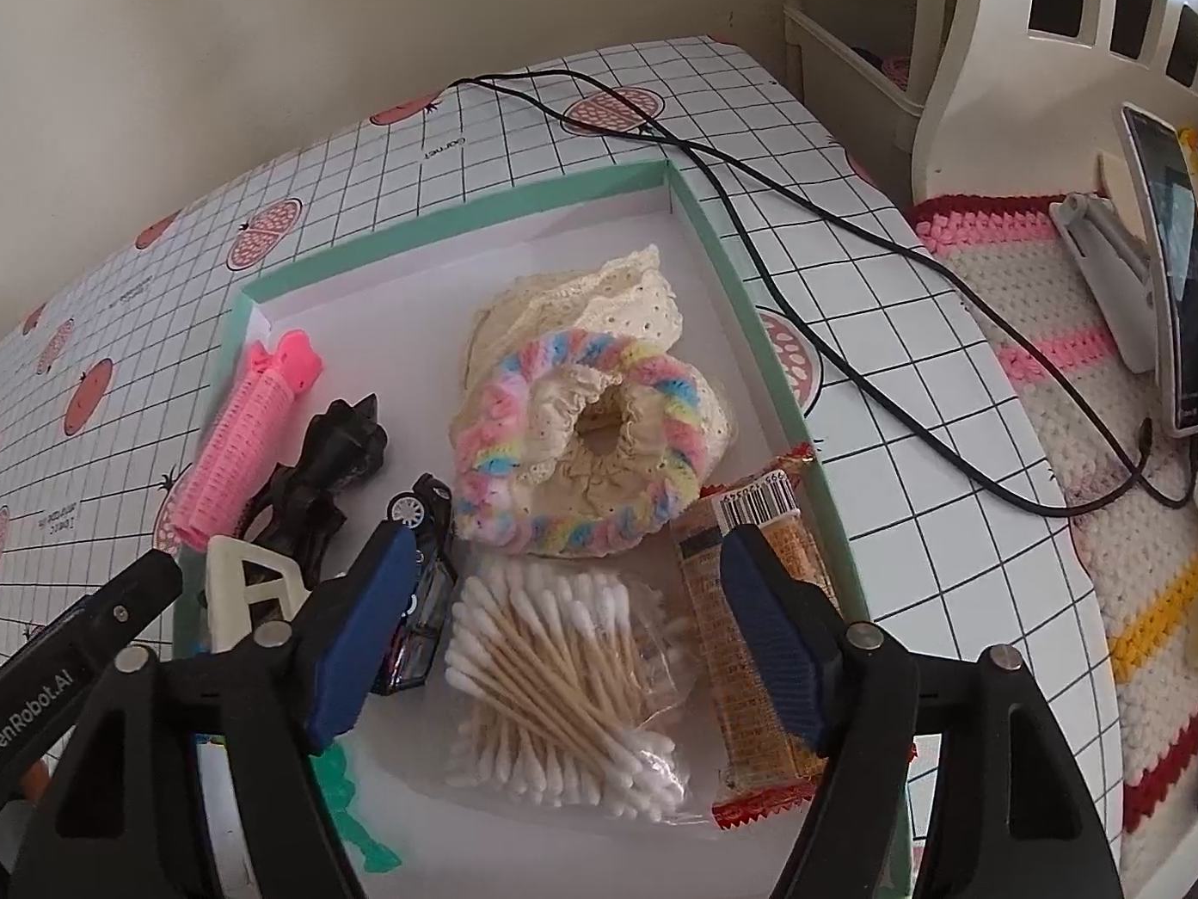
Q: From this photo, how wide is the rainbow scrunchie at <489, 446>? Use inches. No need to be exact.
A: 2 inches
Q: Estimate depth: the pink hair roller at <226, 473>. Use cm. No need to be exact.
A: 17 centimeters
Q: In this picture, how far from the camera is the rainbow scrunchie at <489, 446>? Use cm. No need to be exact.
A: 12 centimeters
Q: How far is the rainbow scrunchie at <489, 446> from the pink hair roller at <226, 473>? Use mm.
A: 119 millimeters
